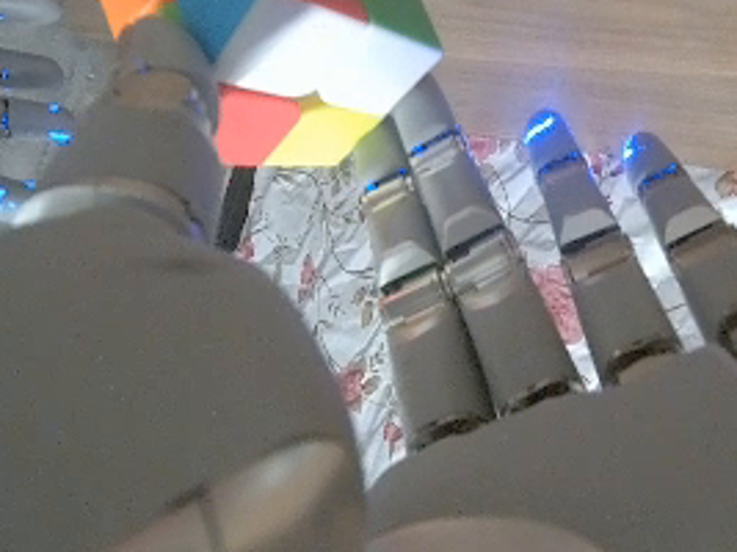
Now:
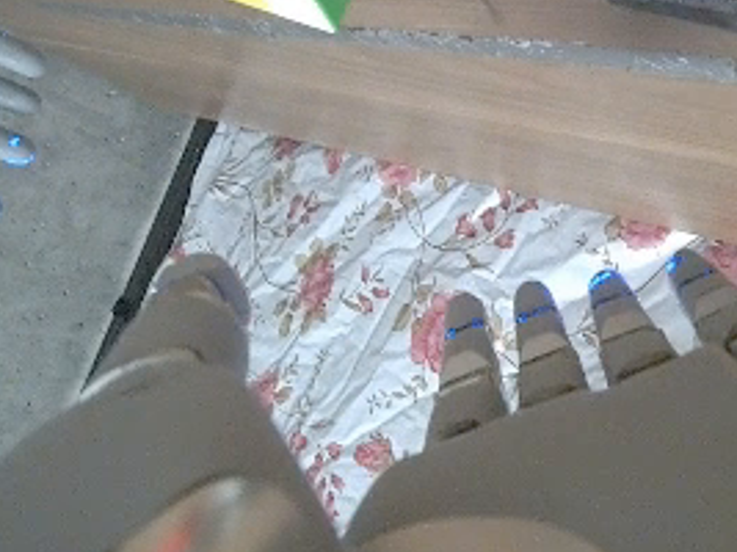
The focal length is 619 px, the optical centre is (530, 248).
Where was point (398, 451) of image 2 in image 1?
hidden
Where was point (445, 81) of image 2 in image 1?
[565, 24]
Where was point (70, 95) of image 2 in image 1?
hidden
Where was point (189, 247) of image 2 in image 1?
[256, 241]
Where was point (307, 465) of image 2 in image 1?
hidden
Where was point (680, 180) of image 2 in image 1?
out of view
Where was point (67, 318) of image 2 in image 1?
hidden
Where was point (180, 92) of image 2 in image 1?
hidden
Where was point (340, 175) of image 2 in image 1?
hidden
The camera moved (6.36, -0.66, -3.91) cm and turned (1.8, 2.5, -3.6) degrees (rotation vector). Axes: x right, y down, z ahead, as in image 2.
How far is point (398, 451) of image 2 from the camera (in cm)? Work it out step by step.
Same point in image 1: hidden, so can't triangulate
Depth by eye ≈ 58.0 cm
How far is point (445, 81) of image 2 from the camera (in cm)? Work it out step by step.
Same point in image 1: (565, 24)
Lens distortion: small, but non-square pixels can throw off triangulation
Depth by eye ≈ 38.4 cm
